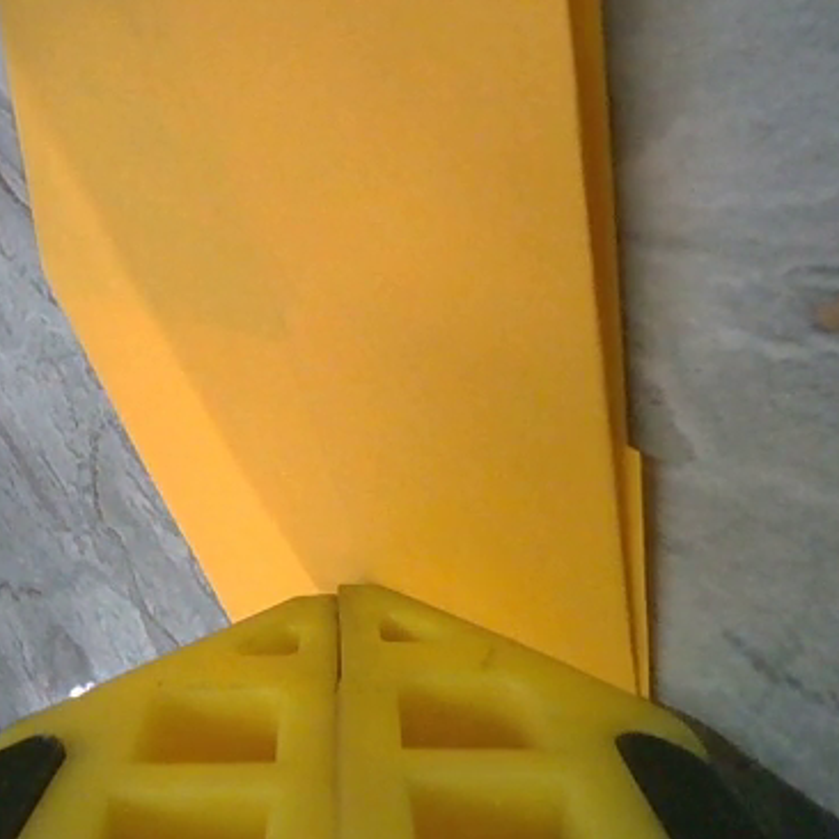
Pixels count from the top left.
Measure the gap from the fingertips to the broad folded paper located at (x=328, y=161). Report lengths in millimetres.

About 49 millimetres straight-line.

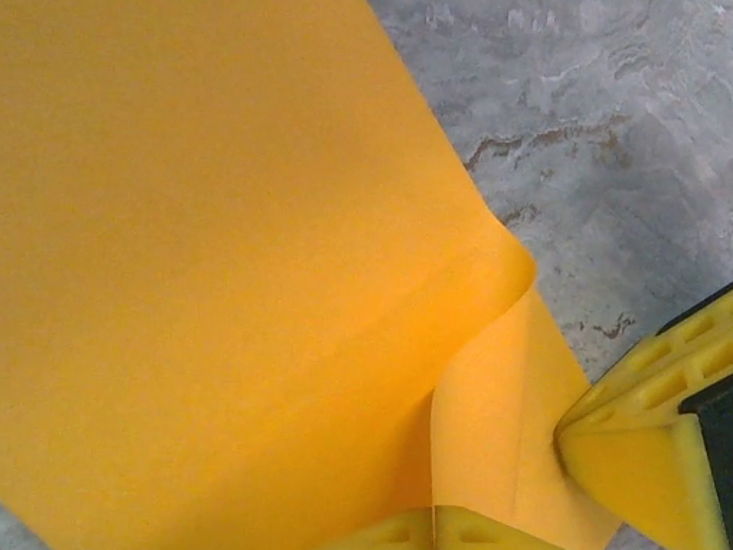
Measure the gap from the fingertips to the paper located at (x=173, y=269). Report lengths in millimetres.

About 60 millimetres straight-line.

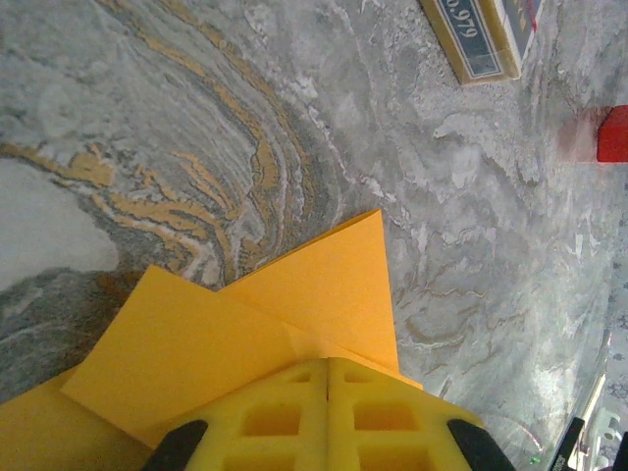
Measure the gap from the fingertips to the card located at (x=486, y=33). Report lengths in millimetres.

About 104 millimetres straight-line.

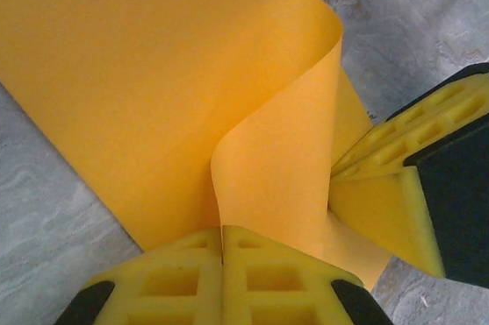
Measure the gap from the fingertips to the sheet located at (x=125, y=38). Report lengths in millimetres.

About 62 millimetres straight-line.

